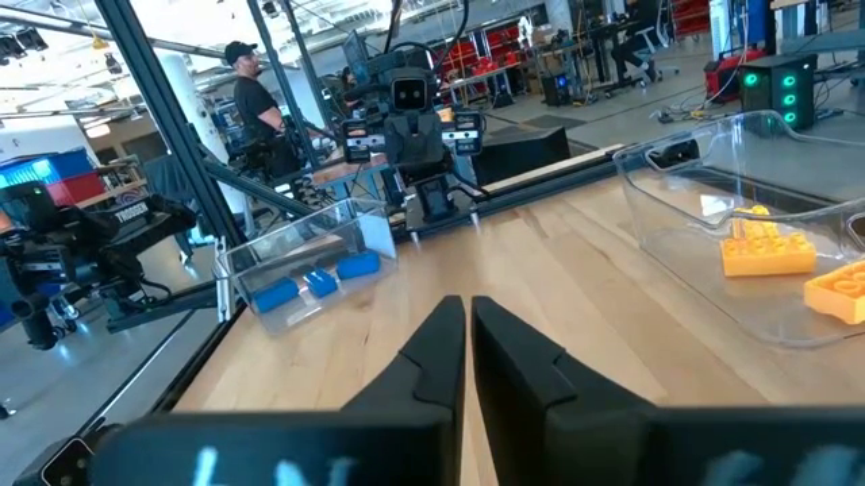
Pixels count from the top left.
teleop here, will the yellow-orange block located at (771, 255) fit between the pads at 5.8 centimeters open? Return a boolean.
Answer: true
